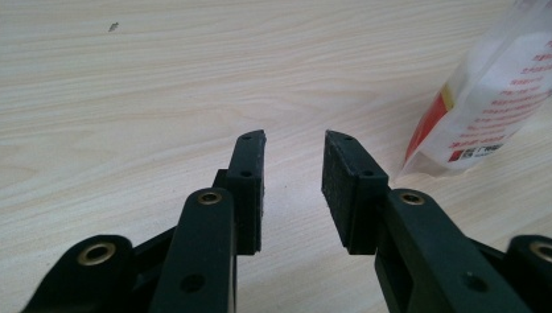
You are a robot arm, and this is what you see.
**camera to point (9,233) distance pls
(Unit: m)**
Maybe 0.136 meters.

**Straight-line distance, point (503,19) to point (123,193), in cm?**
Estimated: 20.1 centimeters.

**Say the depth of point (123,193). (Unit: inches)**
It's roughly 6.1 inches from the lens.

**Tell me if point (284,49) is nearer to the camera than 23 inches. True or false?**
true

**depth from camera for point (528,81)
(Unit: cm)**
Somewhere near 12.7 centimeters.

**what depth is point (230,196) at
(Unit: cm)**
7.6 centimeters or so.

